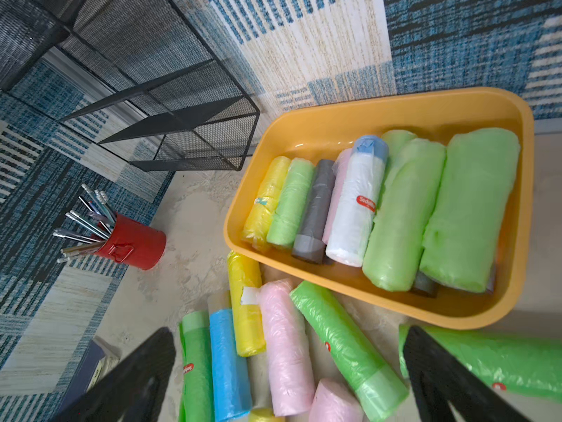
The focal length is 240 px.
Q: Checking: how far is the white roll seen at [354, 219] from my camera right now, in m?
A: approx. 0.259 m
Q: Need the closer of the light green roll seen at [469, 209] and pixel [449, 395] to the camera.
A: pixel [449, 395]
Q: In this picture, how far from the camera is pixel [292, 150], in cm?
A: approx. 46.7 cm
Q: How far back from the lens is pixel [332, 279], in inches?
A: approx. 10.7 in
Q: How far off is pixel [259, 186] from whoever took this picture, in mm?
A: approx. 420 mm
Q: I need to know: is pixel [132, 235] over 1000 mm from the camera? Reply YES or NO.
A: NO
